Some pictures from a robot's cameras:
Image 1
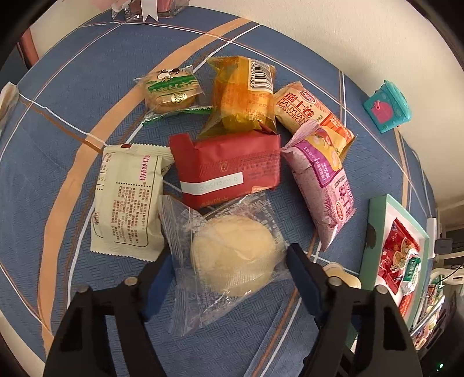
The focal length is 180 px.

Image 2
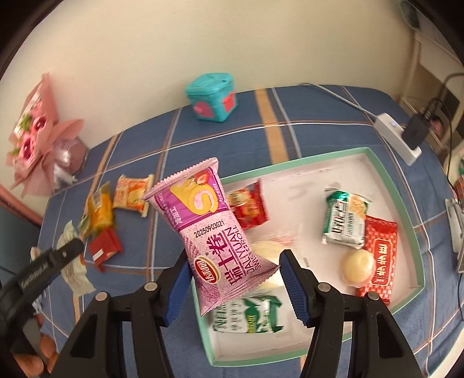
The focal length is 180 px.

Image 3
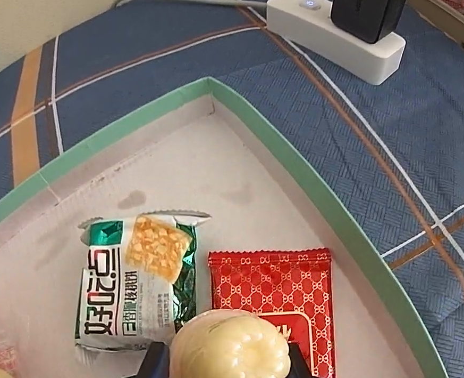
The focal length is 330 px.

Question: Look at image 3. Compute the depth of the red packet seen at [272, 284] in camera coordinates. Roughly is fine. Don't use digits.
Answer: Fifteen centimetres

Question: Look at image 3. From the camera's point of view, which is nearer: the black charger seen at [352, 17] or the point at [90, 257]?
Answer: The point at [90, 257]

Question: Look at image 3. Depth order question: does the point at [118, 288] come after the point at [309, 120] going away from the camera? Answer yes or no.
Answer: No

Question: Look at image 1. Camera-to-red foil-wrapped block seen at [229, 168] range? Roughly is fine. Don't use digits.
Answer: Eleven centimetres

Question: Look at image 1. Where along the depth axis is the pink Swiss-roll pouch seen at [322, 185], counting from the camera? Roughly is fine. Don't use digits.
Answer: Twelve centimetres

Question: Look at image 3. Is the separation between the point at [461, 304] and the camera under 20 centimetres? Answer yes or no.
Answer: Yes

